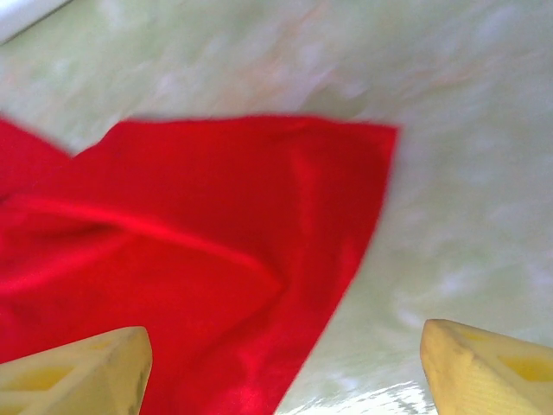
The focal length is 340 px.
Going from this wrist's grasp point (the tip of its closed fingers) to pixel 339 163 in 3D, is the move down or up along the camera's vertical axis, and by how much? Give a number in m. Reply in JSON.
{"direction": "up", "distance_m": 0.059}

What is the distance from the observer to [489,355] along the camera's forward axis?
6.9cm

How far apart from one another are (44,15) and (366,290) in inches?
11.68

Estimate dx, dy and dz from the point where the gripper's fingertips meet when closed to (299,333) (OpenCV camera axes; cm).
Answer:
(0.9, 2.9, 8.2)

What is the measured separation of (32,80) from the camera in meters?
0.252

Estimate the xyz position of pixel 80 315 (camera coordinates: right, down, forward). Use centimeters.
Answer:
(-12.4, 6.7, 20.9)

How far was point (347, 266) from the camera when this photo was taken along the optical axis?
0.172 metres

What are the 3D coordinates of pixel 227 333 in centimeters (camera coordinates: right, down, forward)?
(-2.8, 6.8, 18.3)

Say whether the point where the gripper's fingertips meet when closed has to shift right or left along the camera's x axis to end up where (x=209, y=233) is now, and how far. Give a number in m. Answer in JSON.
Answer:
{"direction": "left", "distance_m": 0.040}

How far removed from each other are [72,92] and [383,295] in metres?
0.248

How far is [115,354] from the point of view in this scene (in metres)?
0.076

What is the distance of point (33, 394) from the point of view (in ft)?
0.198

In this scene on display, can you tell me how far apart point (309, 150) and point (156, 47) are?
129 mm

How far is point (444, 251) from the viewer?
0.160 meters

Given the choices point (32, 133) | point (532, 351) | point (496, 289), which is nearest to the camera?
point (532, 351)

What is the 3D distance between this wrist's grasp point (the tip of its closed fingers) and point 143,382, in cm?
4.0

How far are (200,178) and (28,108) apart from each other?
0.545 ft

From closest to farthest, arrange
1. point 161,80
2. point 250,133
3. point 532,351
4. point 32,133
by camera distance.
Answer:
point 532,351 < point 250,133 < point 161,80 < point 32,133

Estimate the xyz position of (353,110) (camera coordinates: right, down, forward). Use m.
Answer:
(0.040, -0.052, 0.178)

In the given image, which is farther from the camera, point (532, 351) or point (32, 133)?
point (32, 133)

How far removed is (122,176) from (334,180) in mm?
125

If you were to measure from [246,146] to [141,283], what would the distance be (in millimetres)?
103

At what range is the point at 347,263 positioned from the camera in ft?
0.563

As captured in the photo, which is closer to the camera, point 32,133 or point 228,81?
point 228,81

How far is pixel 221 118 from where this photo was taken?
0.201 m

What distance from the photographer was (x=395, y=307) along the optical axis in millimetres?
164

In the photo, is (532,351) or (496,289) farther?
(496,289)
